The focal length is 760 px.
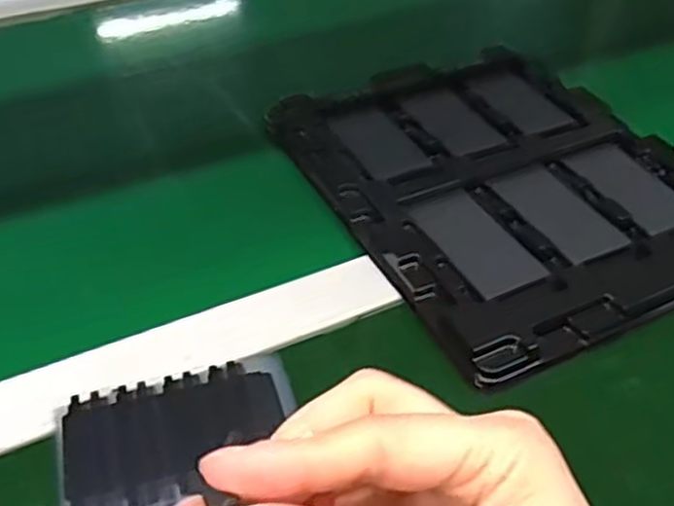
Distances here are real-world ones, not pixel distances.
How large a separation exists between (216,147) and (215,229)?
66 mm

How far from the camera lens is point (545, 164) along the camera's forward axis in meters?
0.501

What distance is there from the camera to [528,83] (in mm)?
586

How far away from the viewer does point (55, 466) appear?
0.335 metres

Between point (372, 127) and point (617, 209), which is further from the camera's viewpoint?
point (372, 127)

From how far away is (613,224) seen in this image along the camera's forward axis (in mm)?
450

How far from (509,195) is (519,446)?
304mm

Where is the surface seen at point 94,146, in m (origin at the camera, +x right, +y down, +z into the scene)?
(-0.179, -0.079, 0.571)

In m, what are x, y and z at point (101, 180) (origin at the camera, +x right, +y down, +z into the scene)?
(-0.170, -0.052, 0.557)

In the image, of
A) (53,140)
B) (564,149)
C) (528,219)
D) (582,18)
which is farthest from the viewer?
(582,18)

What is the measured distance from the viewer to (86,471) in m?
0.332

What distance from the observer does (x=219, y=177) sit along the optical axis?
54.5 centimetres

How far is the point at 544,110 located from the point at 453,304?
0.760 ft

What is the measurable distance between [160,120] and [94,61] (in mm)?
105

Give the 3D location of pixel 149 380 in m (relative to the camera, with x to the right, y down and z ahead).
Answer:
(-0.089, 0.061, 0.366)

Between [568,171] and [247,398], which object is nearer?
[247,398]

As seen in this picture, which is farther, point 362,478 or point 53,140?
point 53,140

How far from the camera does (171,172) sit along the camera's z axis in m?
0.554

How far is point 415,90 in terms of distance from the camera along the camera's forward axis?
57.0 cm

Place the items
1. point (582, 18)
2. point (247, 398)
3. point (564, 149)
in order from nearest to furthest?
point (247, 398) < point (564, 149) < point (582, 18)

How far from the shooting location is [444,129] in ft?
1.740

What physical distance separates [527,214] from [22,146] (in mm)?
370

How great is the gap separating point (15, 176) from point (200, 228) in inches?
5.68
